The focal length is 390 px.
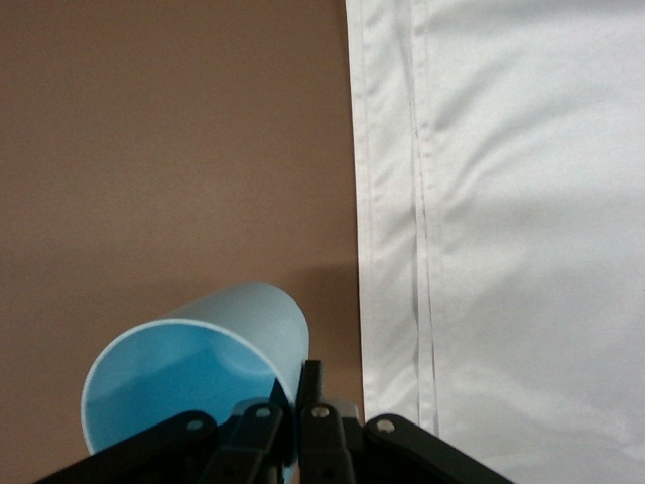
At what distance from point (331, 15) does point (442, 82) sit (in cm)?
9.4

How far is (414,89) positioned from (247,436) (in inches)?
10.14

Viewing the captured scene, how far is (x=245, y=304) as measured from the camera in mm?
154

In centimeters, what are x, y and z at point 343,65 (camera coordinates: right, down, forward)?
(1.3, -13.2, 28.4)

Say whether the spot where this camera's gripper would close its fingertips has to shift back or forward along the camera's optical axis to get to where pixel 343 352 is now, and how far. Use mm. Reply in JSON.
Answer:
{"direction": "forward", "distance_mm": 140}

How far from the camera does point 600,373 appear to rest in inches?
11.81

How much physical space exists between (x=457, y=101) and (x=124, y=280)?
286mm

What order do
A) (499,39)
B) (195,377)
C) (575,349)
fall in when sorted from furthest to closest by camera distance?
(575,349)
(499,39)
(195,377)

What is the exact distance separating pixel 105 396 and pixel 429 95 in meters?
0.268

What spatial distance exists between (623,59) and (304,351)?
0.305 meters

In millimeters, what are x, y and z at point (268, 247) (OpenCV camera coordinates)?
(-44, 1, 299)

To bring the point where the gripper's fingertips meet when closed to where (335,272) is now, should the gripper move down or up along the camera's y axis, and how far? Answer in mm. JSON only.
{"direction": "up", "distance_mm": 42}

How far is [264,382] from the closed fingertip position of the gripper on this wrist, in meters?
0.053

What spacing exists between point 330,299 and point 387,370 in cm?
7.1

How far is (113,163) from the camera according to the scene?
0.295 m

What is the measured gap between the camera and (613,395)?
0.301 metres

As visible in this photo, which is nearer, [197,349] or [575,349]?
[197,349]

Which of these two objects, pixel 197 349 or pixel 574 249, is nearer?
pixel 197 349

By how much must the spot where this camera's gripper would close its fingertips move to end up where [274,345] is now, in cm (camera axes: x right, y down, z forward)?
(-0.8, -2.8, -2.8)

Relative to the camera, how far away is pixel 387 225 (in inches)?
11.57

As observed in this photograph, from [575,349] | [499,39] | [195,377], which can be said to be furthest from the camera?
[575,349]

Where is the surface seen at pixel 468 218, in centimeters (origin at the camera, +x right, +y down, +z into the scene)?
(10.6, -2.1, 29.1)

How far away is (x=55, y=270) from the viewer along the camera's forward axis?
0.994 ft

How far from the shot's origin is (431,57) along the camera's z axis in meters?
0.280

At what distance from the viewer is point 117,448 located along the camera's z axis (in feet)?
0.326

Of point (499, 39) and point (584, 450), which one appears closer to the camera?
point (499, 39)

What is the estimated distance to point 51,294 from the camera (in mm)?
305
